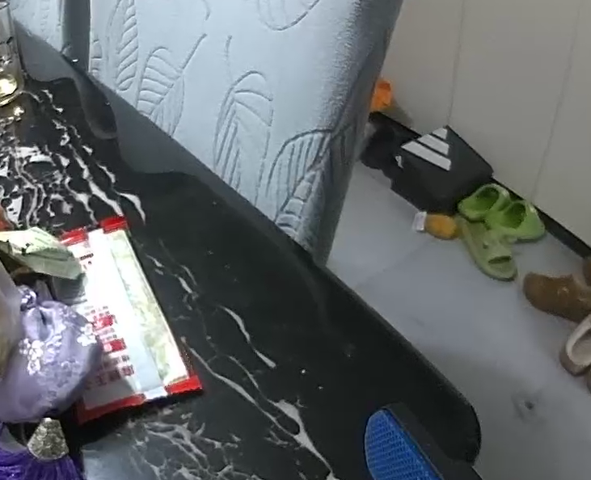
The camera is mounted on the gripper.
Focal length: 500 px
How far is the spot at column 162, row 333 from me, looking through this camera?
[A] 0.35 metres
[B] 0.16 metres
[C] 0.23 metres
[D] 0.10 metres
[C]
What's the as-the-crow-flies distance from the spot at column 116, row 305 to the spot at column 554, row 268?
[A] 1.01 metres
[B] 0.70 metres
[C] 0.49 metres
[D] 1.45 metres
[D]
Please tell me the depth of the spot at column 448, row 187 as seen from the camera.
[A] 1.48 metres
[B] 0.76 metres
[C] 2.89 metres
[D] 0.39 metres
[A]
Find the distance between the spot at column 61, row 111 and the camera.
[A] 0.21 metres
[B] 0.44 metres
[B]
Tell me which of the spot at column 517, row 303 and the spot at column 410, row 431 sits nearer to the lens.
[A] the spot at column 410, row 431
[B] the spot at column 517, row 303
[A]
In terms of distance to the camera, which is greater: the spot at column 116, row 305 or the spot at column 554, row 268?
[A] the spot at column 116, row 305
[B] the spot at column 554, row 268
[B]
